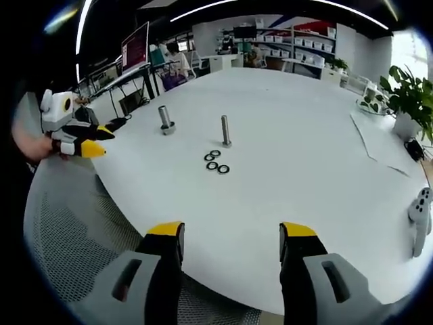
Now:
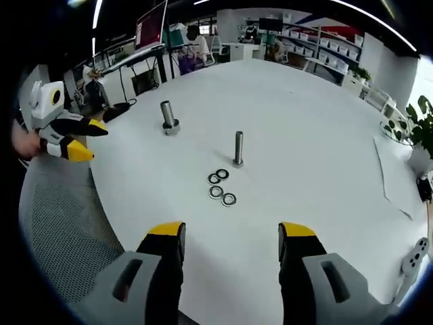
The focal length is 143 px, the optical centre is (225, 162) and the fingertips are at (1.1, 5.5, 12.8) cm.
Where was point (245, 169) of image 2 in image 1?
[235, 148]
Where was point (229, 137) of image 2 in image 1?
[217, 126]
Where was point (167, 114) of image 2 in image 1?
[164, 116]
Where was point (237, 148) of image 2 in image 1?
[224, 131]
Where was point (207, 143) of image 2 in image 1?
[200, 135]
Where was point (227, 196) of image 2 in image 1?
[221, 167]
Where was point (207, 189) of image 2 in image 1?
[204, 165]
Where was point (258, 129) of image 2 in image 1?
[244, 123]
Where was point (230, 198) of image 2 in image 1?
[224, 168]
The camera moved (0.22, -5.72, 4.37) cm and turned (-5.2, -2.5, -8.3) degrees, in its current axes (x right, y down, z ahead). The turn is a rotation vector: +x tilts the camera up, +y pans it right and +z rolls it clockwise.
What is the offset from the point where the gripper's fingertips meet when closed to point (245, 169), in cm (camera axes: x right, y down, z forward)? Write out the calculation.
Same point in image 1: (235, 148)
Lens distortion: small
Corrected for the turn = (235, 148) rotated by (5.2, 2.5, 8.3) degrees = (244, 137)
Disparity in y = 137 - 169 = -32 px
Pixels from centre = 137 - 162 = -25 px
Depth = (focal length * move down - pixels from centre * move ahead) / disparity = (143 * (-5.72) - (-25) * 4.37) / (-32) = (-817.96 - (-109.25)) / (-32) = -708.71 / (-32) = 22.1 cm
Right of the camera = (x - centre x) * depth / focal length = (245 - 225) * 22.1 / 143 = 3.1 cm
Down from the camera = (y - centre y) * depth / focal length = (169 - 162) * 22.1 / 143 = 1.1 cm
From the fingertips = (right, down, depth) - fingertips = (3.1, 1.1, 22.1) - (1.1, 5.5, 12.8) = (2.0, -4.4, 9.3) cm
Is that point where the fingertips would close? no
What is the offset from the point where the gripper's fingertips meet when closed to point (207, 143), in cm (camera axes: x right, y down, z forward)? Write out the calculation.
Same point in image 1: (200, 135)
Lens distortion: small
Corrected for the turn = (200, 135) rotated by (5.2, 2.5, 8.3) degrees = (211, 119)
Disparity in y = 119 - 143 = -24 px
Pixels from centre = 119 - 162 = -43 px
Depth = (focal length * move down - pixels from centre * move ahead) / disparity = (143 * (-5.72) - (-43) * 4.37) / (-24) = (-817.96 - (-187.91)) / (-24) = -630.05 / (-24) = 26.3 cm
Right of the camera = (x - centre x) * depth / focal length = (207 - 225) * 26.3 / 143 = -3.3 cm
Down from the camera = (y - centre y) * depth / focal length = (143 - 162) * 26.3 / 143 = -3.5 cm
From the fingertips = (right, down, depth) - fingertips = (-3.3, -3.5, 26.3) - (1.1, 5.5, 12.8) = (-4.4, -9.0, 13.5) cm
Is that point where the fingertips would close? no
